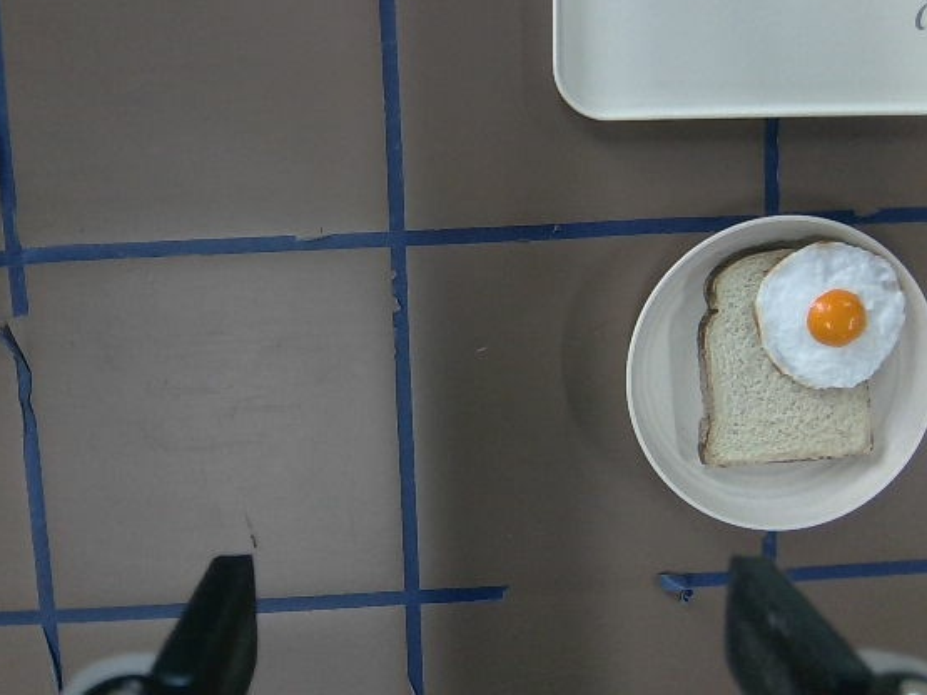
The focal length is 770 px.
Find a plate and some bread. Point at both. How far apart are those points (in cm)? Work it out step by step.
Plate: pixel (800, 493), depth: about 50.3 cm
Bread: pixel (764, 418), depth: about 49.0 cm
Offset in the image plane: about 5.9 cm
Depth offset = 50.3 - 49.0 = 1.3 cm
Distance = sqrt(offset in the image plane^2 + depth offset^2) = sqrt(5.9^2 + 1.3^2) = 6.0 cm
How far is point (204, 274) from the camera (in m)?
0.491
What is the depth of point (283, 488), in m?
0.507
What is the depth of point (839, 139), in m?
0.494
